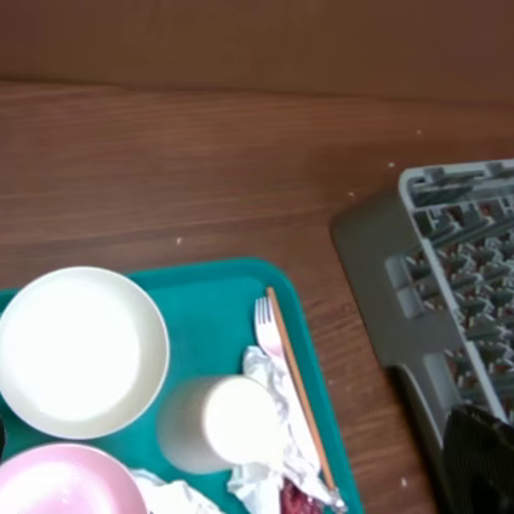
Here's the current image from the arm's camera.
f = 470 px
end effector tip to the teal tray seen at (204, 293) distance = 32.6cm
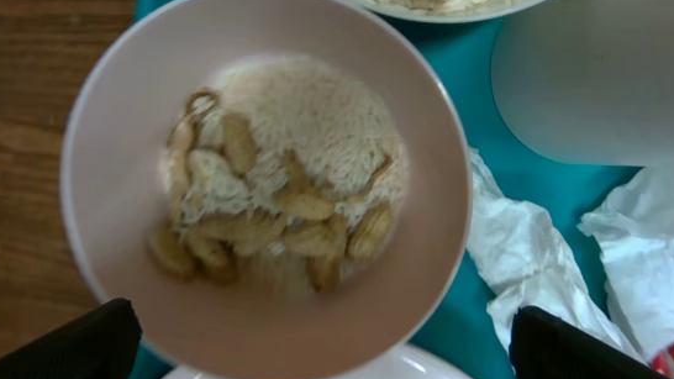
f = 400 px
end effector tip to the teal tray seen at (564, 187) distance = 11.7cm
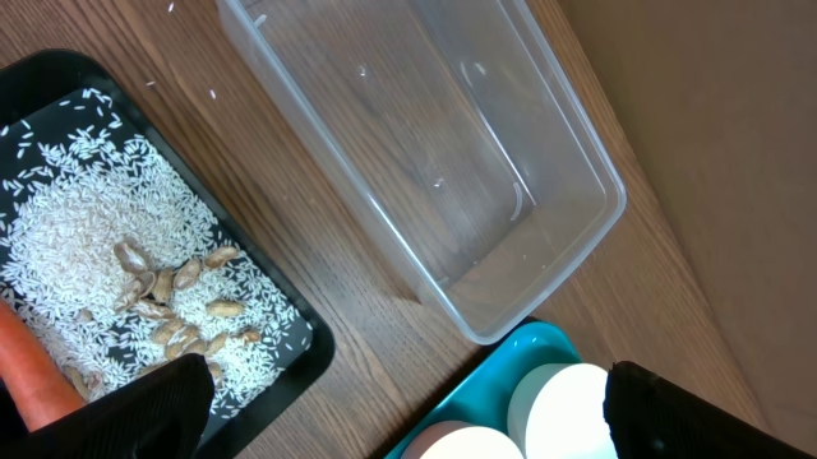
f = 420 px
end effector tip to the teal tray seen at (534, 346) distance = 35.8cm
